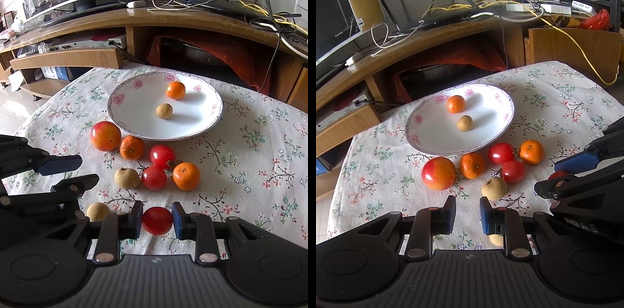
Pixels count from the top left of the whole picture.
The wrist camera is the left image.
Input: Can you tell me which is farther away, the red tomato at (157,220) or the flowered tablecloth at (273,154)?
Output: the flowered tablecloth
Input: How far away does the wooden TV stand at (112,56) sit from the point where this was shot?
Output: approx. 37.9 cm
Input: How far away does the loose longan at (98,211) sit from the point where this was shot?
Output: approx. 17.8 cm
Input: Could you estimate how far the spot at (180,167) is from the camera?
Output: approx. 20.3 cm
Input: Check which of the spot at (132,136) and the spot at (17,140) is farther from the camera.
Output: the spot at (132,136)
Input: i need the depth for the spot at (117,139)
Output: approx. 23.6 cm
